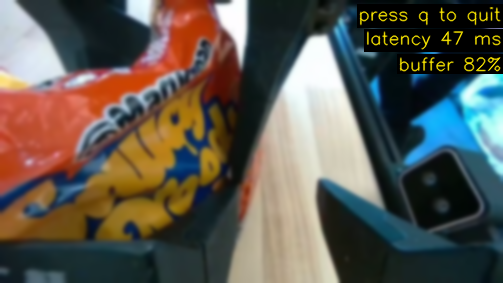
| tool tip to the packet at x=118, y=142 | 6.6 cm |
